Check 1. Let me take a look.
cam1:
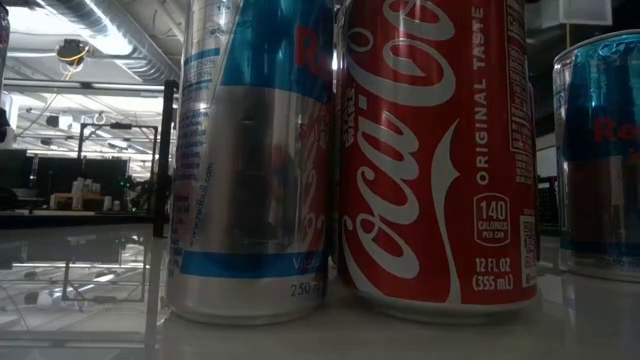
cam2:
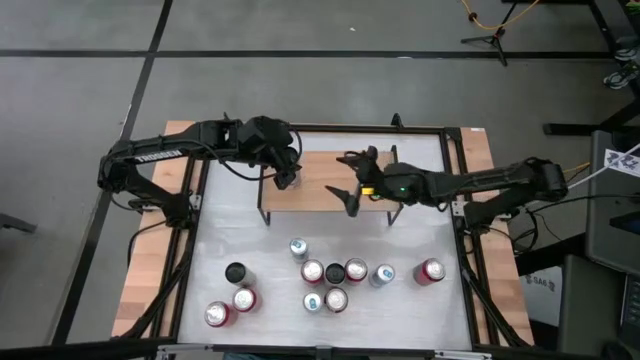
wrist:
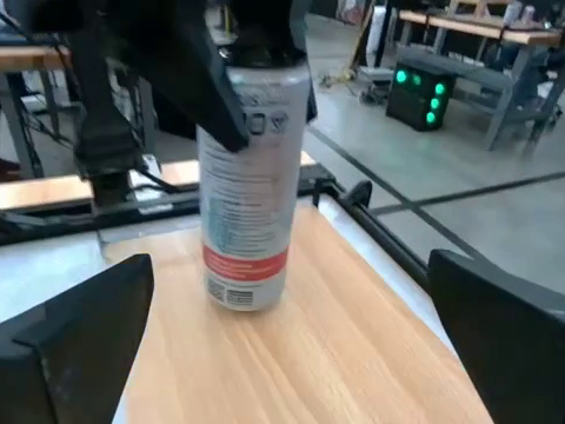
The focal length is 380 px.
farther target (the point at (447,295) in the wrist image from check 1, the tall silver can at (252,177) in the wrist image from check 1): tall silver can at (252,177) in the wrist image from check 1
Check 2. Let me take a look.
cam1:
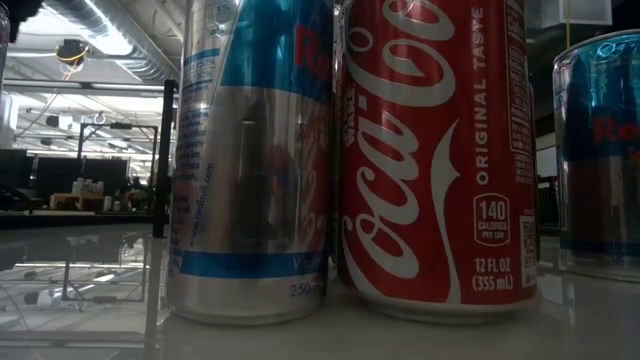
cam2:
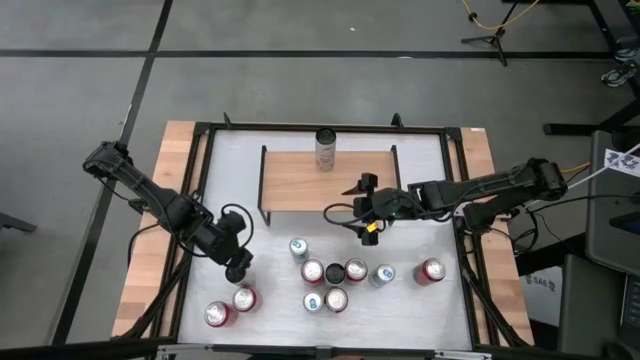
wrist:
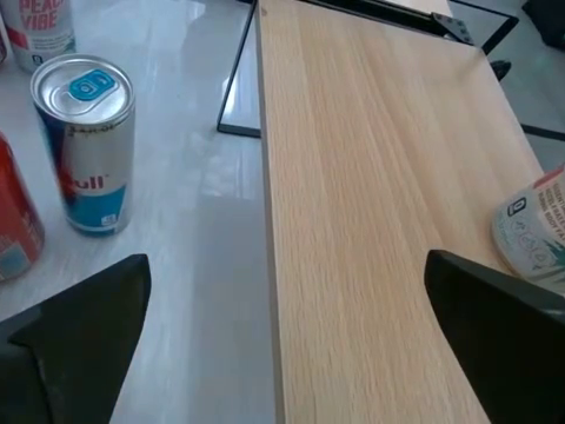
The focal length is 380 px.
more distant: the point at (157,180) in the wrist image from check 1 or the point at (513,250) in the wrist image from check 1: point at (513,250) in the wrist image from check 1
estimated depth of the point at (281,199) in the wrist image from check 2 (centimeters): 19.1
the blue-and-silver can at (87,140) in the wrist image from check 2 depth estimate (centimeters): 19.9
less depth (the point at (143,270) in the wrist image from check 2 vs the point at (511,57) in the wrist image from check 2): point at (143,270) in the wrist image from check 2
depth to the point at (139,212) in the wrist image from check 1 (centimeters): 56.1
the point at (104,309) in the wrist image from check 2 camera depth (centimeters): 7.5
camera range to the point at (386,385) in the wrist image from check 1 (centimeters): 22.9
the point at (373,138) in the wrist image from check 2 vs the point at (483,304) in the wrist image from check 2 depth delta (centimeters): 14.7
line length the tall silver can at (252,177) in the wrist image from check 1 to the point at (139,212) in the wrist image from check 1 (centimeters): 41.2
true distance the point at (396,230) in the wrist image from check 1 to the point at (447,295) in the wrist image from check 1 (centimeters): 203.8
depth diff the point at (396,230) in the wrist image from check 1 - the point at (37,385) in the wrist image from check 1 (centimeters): 200.8
